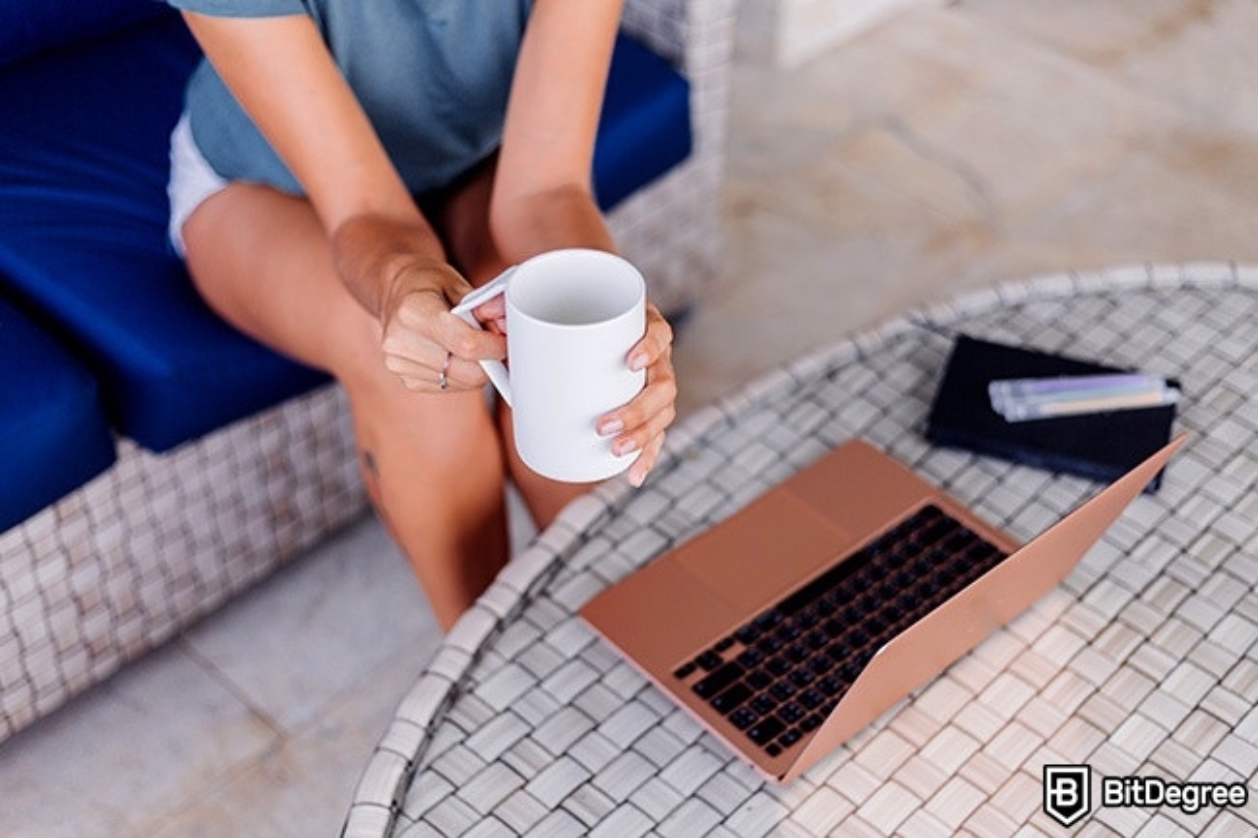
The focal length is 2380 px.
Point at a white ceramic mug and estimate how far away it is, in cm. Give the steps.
Position in the image: (568, 357)
Edge pixels: (568, 250), (568, 480)
Size in the image = 480 - 250 = 230 px
Actual size ≈ 11.6 cm
Depth = focal length * actual size / size in the image = 2380 * 11.6 / 230 = 120.0 cm
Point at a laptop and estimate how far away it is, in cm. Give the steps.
Position in the image: (837, 598)
Edge pixels: (633, 662), (1179, 442)
Size in the image = sqrt((1179 - 633)^2 + (662 - 442)^2) = 589 px
Actual size ≈ 33.0 cm
Depth = focal length * actual size / size in the image = 2380 * 33.0 / 589 = 133.3 cm
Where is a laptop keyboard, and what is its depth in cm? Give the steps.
Position in the image: (833, 629)
Edge pixels: (720, 711), (968, 529)
Size in the image = sqrt((968 - 720)^2 + (711 - 529)^2) = 308 px
Actual size ≈ 17.1 cm
Depth = focal length * actual size / size in the image = 2380 * 17.1 / 308 = 132.1 cm
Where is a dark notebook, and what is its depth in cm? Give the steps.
Position in the image: (1048, 434)
Edge pixels: (939, 388), (1160, 448)
Size in the image = sqrt((1160 - 939)^2 + (448 - 388)^2) = 229 px
Actual size ≈ 13.9 cm
Depth = focal length * actual size / size in the image = 2380 * 13.9 / 229 = 144.5 cm
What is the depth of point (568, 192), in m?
1.50
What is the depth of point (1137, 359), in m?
1.52
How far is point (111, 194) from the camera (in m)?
1.70
